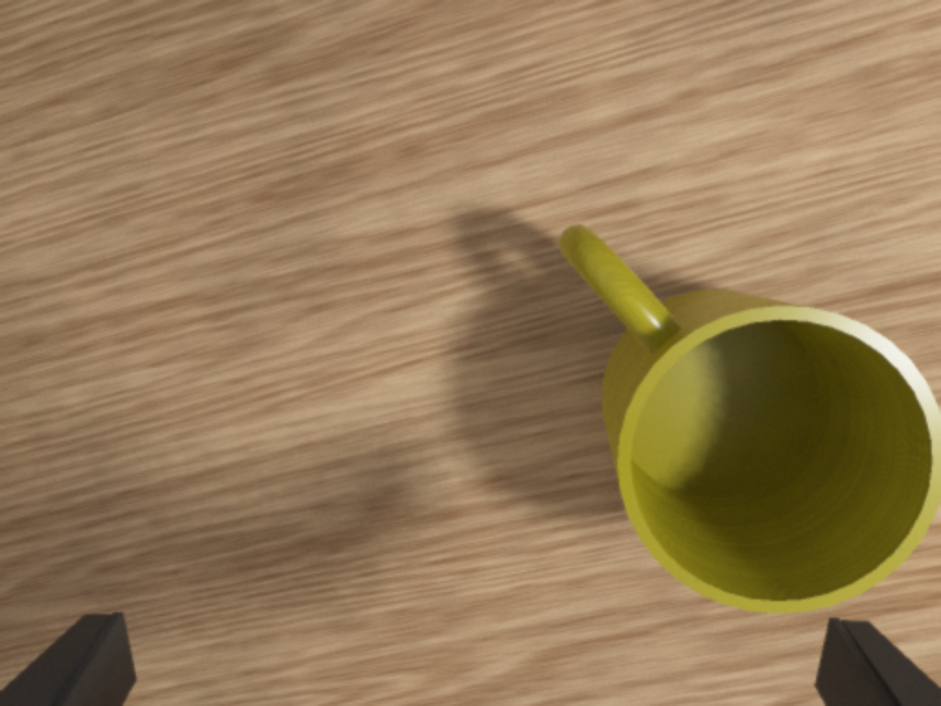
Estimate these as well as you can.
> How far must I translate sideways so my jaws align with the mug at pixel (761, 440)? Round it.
4 inches right.
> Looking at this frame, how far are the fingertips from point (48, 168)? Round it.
9 inches.
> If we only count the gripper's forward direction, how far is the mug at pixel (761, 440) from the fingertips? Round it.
5 inches.
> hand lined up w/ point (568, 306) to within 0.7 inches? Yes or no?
No.
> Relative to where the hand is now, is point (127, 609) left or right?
Left.
